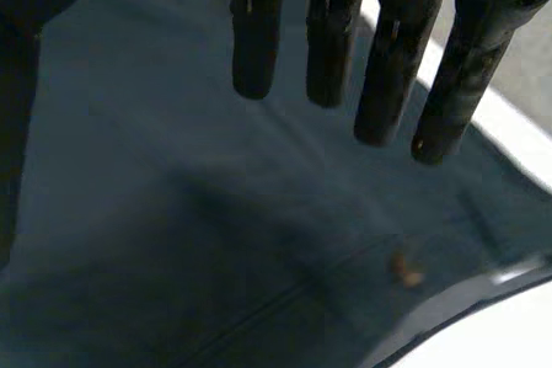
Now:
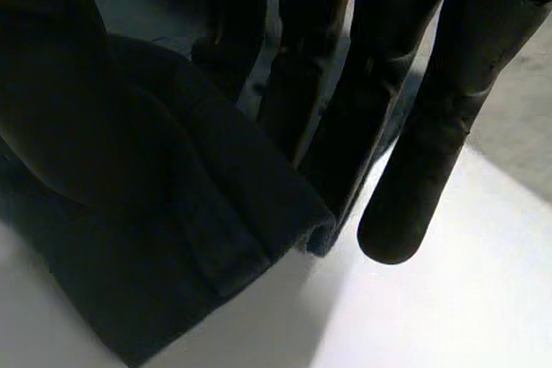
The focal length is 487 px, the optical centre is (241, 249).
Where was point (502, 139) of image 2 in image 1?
out of view
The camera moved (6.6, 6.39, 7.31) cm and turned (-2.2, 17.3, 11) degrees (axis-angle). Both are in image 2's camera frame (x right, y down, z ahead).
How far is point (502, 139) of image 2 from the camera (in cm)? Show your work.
In image 1: out of view, so can't triangulate
Depth ≈ 59.6 cm
